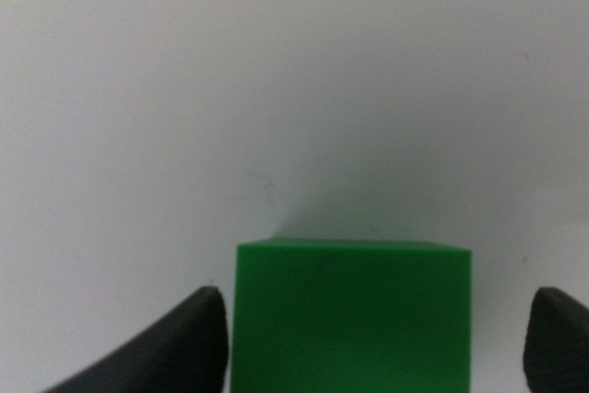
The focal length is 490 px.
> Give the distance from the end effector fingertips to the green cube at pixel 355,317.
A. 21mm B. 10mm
A. 21mm
